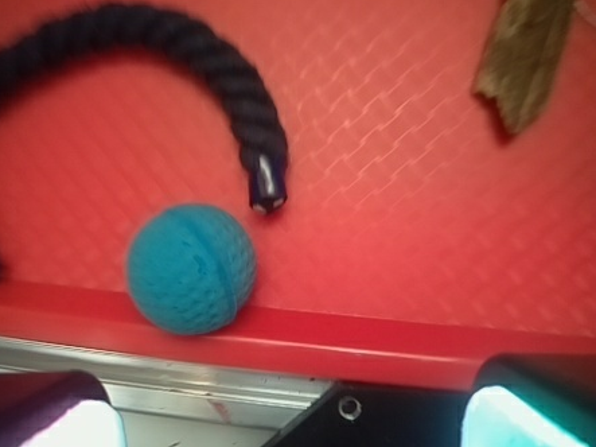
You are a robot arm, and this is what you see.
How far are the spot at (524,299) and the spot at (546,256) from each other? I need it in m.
0.017 m
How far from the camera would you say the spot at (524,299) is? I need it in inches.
6.1 in
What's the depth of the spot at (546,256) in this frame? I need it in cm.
15.6 cm
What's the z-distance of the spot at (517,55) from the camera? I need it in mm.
152 mm
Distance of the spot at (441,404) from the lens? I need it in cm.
13.3 cm
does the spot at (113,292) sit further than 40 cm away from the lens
no
